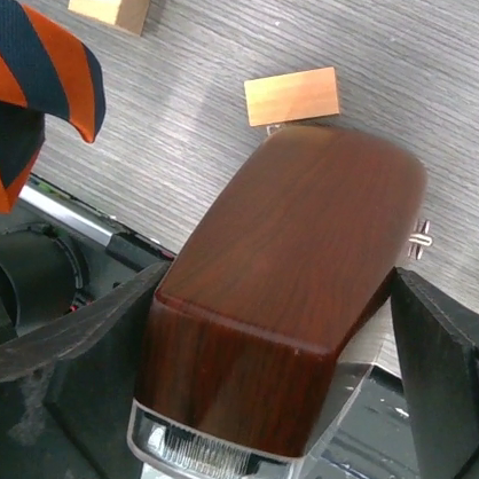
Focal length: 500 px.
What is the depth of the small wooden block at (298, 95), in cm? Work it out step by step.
Actual size ≈ 5.0 cm
Edge pixels: (246, 104), (337, 90)
Size in the image = √((337 - 246)² + (104 - 90)²) = 92 px
Depth = focal length · actual size / size in the image = 500 · 5.0 / 92 = 27.2 cm
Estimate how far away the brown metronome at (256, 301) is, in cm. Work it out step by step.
Actual size ≈ 4.8 cm
Edge pixels: (168, 272), (360, 337)
Size in the image = √((360 - 168)² + (337 - 272)²) = 203 px
Depth = focal length · actual size / size in the image = 500 · 4.8 / 203 = 11.8 cm
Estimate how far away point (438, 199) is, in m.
0.273
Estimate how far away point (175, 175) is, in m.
0.301
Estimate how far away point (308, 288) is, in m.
0.120
